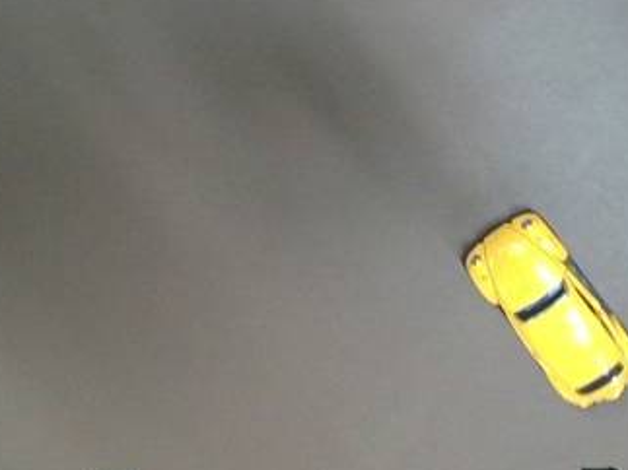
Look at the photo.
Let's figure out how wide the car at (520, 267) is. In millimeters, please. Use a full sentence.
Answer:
The car at (520, 267) is roughly 42 millimeters across.
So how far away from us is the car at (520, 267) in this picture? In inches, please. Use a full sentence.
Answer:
In camera coordinates, the car at (520, 267) has a depth of 13.9 inches.
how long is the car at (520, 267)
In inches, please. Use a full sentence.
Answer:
The longest side of the car at (520, 267) is approximately 4.1 inches.
